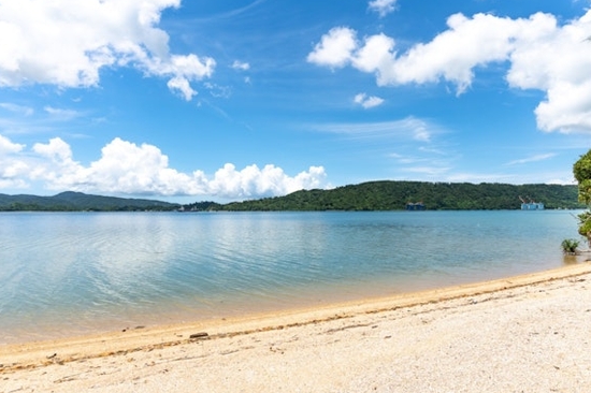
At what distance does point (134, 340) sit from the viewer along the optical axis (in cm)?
1119

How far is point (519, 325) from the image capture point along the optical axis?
7.91 m

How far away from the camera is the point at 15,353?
35.3ft

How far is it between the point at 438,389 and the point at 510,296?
959 centimetres

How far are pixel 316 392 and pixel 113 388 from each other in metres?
3.68

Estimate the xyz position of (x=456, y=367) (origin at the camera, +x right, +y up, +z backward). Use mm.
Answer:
(2668, -2830, -5973)

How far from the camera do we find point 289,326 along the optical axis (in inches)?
452

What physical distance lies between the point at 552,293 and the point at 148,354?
42.9 feet

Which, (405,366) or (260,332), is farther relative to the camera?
(260,332)

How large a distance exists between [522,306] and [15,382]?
1218 cm

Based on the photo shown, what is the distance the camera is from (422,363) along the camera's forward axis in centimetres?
635

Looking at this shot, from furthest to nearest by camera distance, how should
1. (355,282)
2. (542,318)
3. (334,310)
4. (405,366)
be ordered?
(355,282), (334,310), (542,318), (405,366)

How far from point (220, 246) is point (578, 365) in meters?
33.3

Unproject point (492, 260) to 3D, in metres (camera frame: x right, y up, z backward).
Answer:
(13.79, -4.45, -24.93)

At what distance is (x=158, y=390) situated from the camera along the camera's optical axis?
646 centimetres

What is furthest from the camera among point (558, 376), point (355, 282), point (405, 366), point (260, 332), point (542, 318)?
point (355, 282)

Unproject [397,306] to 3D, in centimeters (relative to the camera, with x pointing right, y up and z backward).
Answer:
(371, -398, -1327)

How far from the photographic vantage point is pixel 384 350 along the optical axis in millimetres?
7366

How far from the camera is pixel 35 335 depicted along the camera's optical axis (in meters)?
12.7

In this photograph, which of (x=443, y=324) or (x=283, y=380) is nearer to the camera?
(x=283, y=380)

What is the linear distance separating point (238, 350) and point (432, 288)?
1162cm

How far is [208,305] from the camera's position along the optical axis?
1568 cm

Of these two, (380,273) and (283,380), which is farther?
(380,273)
